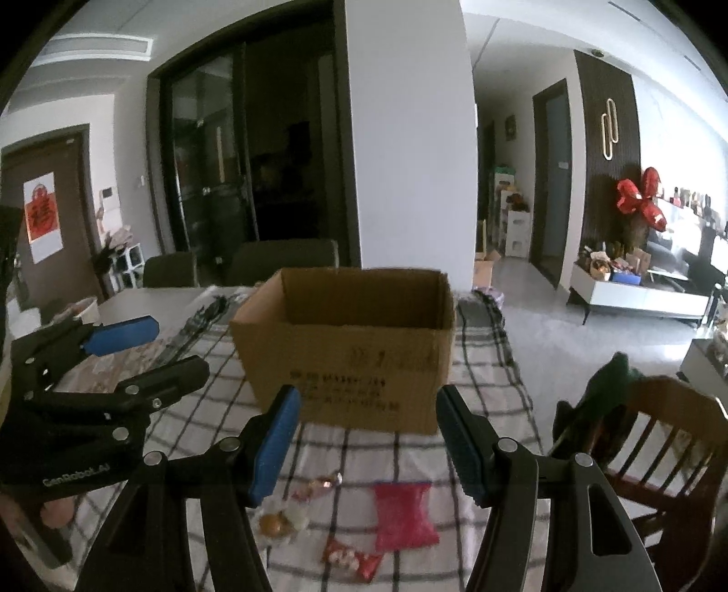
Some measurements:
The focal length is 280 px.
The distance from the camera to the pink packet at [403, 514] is 204 millimeters.
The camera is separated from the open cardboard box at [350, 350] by 254 millimeters.
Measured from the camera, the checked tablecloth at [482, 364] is 410 millimeters away.
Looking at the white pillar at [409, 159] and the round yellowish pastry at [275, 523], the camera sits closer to the round yellowish pastry.
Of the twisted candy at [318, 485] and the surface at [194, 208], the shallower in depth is the twisted candy at [318, 485].
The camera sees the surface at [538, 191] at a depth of 2623 millimeters.
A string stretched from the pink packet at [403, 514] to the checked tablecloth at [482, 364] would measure 272 millimeters.
